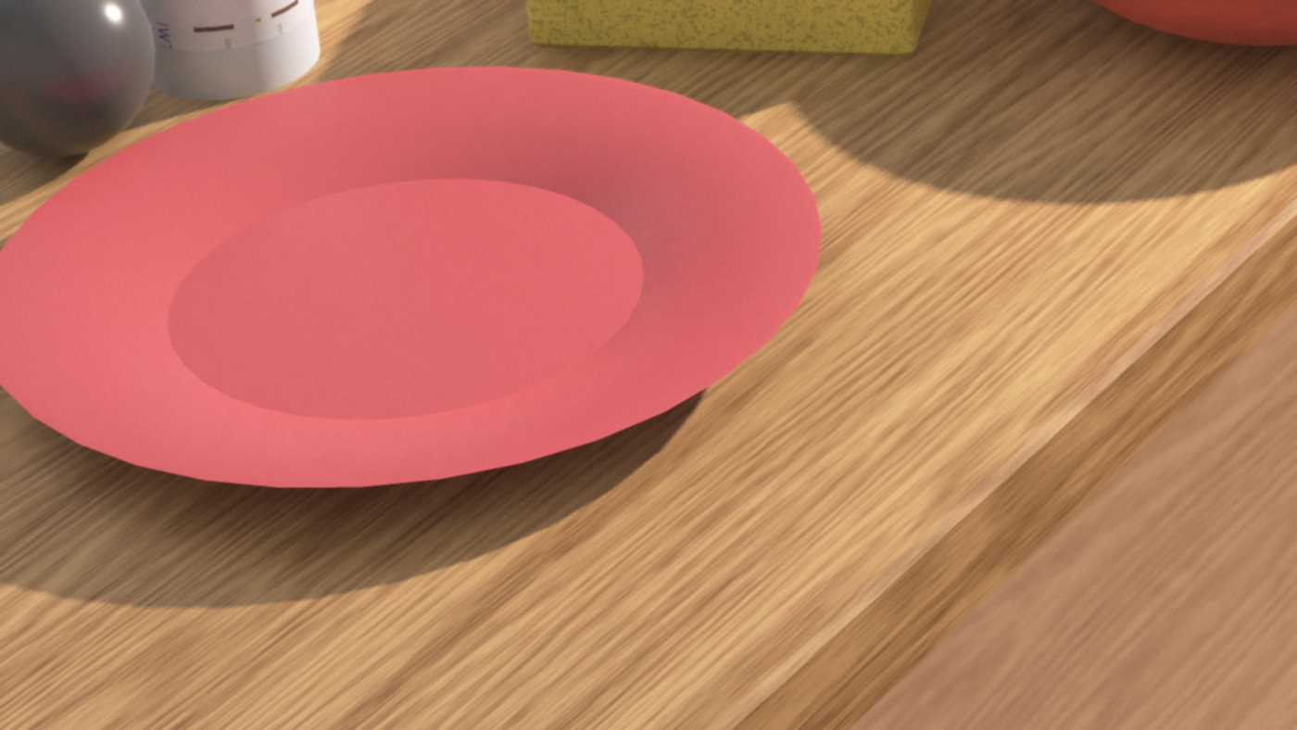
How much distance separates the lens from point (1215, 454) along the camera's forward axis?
184.7 centimetres

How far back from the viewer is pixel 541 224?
837 mm

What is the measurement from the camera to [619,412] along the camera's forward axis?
2.427 feet

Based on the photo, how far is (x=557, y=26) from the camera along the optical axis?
3.039 ft

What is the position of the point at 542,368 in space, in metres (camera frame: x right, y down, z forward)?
(-0.025, 0.001, 0.777)

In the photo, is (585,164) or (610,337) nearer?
(610,337)

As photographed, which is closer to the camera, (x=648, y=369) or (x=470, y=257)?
(x=648, y=369)

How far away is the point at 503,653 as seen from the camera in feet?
2.26

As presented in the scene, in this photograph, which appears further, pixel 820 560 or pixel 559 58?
pixel 559 58

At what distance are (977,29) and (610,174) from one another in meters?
0.13

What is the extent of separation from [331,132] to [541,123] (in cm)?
5.5

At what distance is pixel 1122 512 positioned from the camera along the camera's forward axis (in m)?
1.81

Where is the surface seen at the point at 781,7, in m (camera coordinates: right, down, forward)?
(0.036, -0.097, 0.908)

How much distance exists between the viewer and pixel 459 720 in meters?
0.67

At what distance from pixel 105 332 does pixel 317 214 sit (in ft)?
0.25

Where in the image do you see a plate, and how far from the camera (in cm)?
[402, 276], 82.0 cm

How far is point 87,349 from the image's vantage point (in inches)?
31.00

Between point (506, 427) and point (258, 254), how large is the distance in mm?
121
